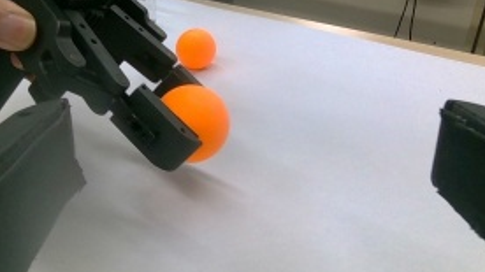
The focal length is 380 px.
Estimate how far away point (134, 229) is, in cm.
19.3
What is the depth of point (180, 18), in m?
0.541
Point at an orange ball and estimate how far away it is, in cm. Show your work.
Position in the image: (194, 100)
Endpoints: (185, 85), (214, 151)
Size in pixels = sqrt((214 - 185)**2 + (151 - 85)**2) = 72 px
Actual size ~ 3.6 cm
Depth = focal length * actual size / size in pixels = 380 * 3.6 / 72 = 19.0 cm
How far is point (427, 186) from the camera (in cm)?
21.9
